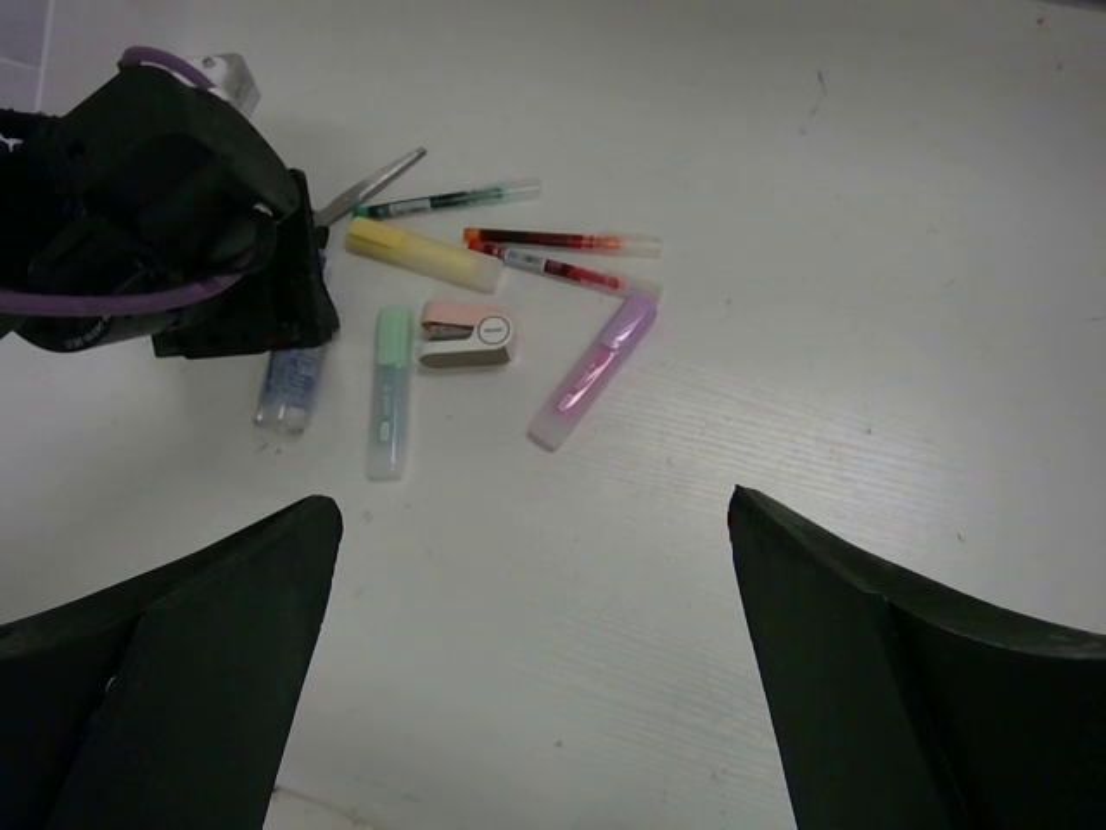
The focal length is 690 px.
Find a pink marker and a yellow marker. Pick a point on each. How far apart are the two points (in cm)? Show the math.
Pink marker: pixel (631, 320), depth ≈ 45.1 cm
Yellow marker: pixel (405, 249), depth ≈ 48.2 cm
Offset across the image ≈ 16.6 cm
Depth offset = 48.2 − 45.1 = 3.1 cm
Straight-line distance = √(offset across the image² + depth offset²) = √(16.6² + 3.1²) = 16.9 cm
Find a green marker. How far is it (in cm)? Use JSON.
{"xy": [527, 189], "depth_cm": 50.4}
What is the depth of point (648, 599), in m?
0.412
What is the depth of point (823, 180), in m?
0.492
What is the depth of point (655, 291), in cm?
47.3
